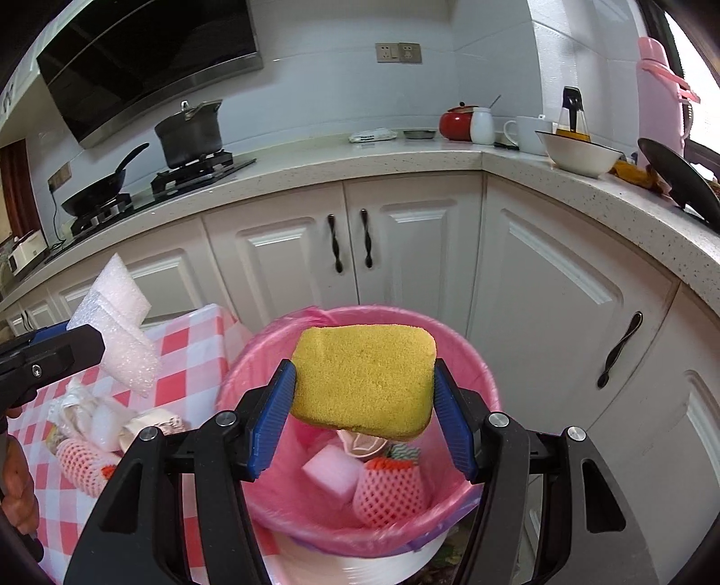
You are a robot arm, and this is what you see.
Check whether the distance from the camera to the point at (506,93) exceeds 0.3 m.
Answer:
Yes
